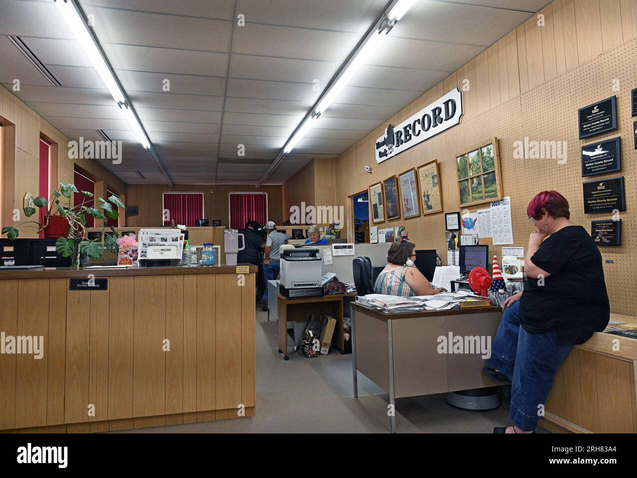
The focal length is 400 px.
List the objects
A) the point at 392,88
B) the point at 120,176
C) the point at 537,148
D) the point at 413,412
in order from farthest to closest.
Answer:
the point at 120,176 → the point at 392,88 → the point at 537,148 → the point at 413,412

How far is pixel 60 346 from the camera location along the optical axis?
2653 mm

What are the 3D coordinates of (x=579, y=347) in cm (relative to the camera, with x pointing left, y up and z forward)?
(-153, -63, 236)

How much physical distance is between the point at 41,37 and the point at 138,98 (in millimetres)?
1564

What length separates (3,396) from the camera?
101 inches

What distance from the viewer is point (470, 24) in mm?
3774

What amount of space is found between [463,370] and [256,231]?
601cm

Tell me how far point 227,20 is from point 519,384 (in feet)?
12.2

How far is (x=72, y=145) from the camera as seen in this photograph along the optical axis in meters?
7.25

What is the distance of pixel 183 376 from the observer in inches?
111

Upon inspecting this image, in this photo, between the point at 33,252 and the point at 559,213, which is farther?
the point at 33,252

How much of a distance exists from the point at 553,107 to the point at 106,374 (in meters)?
4.01

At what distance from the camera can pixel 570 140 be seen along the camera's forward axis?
3.22m

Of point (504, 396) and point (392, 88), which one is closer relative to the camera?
point (504, 396)

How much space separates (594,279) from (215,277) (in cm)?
236

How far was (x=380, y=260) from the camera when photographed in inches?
216

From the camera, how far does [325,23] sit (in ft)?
12.3

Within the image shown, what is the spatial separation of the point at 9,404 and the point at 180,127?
16.5 feet

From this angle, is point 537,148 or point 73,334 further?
point 537,148

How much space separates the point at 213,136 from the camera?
7.27 m

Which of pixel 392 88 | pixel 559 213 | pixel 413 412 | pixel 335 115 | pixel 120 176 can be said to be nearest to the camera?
pixel 559 213

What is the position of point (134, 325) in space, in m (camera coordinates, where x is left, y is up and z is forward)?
(1.27, -0.60, 2.76)

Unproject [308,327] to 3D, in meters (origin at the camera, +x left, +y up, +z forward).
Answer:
(0.12, -1.05, 4.78)
